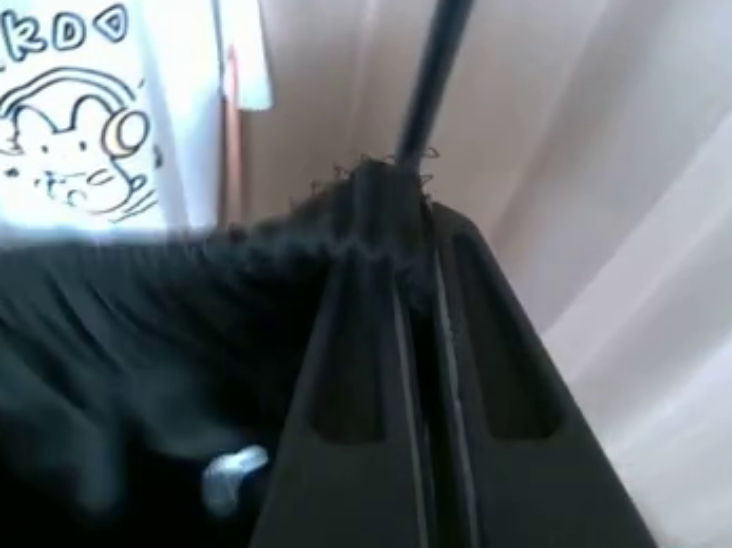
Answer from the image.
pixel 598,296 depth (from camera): 86.8 centimeters
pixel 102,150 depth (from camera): 69.2 centimeters
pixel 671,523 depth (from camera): 124.0 centimeters
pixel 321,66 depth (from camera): 74.4 centimeters
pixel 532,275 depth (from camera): 90.2 centimeters
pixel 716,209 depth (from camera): 69.5 centimeters
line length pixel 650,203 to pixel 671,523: 77.4 centimeters
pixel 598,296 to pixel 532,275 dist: 8.5 centimeters
